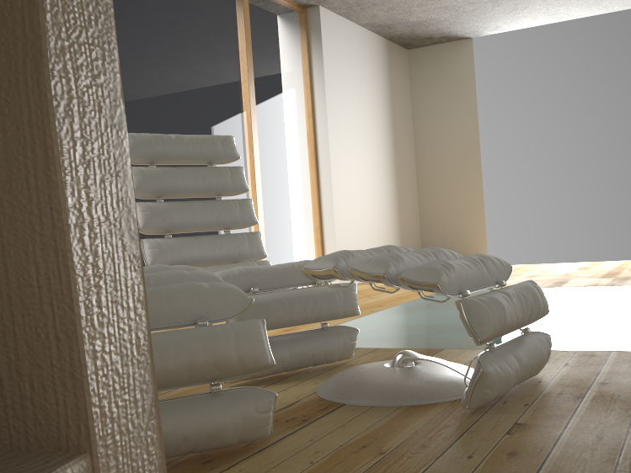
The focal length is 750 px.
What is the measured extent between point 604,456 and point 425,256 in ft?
2.95

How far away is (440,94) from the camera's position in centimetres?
813

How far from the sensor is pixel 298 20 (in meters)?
6.41

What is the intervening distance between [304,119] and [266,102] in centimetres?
61

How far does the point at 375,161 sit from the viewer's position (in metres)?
7.31

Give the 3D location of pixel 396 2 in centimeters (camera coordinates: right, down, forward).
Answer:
(71, -205, 651)

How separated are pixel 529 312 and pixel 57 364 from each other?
2.05 m

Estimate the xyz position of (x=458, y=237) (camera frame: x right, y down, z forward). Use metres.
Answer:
(1.56, 0.01, 8.10)

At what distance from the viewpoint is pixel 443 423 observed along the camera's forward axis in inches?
73.5

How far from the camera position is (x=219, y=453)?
1.76 metres

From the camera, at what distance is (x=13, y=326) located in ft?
0.81

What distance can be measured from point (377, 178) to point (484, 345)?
14.7 feet

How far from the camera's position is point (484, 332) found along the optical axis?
75.2 inches

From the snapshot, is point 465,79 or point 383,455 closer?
point 383,455

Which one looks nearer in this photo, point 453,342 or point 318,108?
point 453,342

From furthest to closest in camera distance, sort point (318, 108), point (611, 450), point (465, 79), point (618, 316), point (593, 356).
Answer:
1. point (465, 79)
2. point (318, 108)
3. point (618, 316)
4. point (593, 356)
5. point (611, 450)

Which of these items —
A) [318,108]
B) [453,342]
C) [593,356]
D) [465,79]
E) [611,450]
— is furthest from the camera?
[465,79]

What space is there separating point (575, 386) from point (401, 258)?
628mm

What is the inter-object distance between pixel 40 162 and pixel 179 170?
2.97 metres

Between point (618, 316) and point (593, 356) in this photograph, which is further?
point (618, 316)

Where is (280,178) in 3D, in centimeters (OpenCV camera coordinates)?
(-28, -46, 598)

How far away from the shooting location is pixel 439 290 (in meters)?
1.97

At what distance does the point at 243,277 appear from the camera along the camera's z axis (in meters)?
2.58
